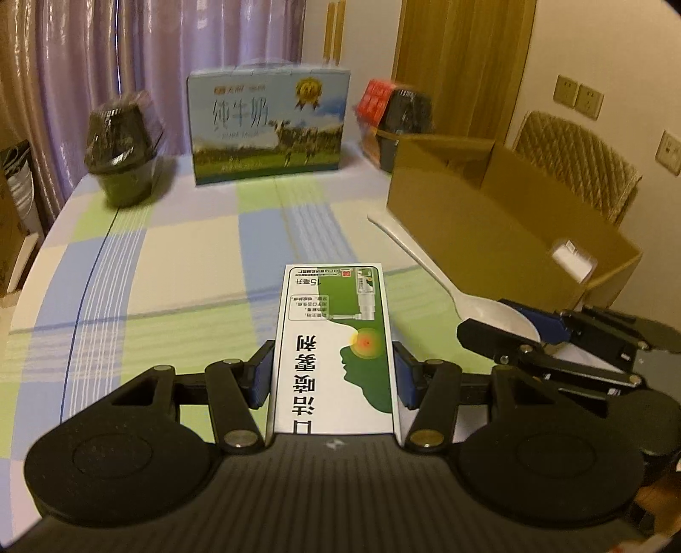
1. Farther one, the spot at pixel x=404, y=121 or the spot at pixel x=323, y=240?
The spot at pixel x=404, y=121 is farther.
2. In terms of distance to the camera, which is greater: the spot at pixel x=376, y=384 or the spot at pixel x=599, y=279?
The spot at pixel x=599, y=279, by depth.
3. I want to know how far the spot at pixel x=323, y=240 is from the spot at pixel x=599, y=279.
My estimate is 33.9 centimeters.
4. Which one is more distant from the lens: the spot at pixel x=388, y=32 or the spot at pixel x=307, y=347?
The spot at pixel x=388, y=32 is the more distant one.
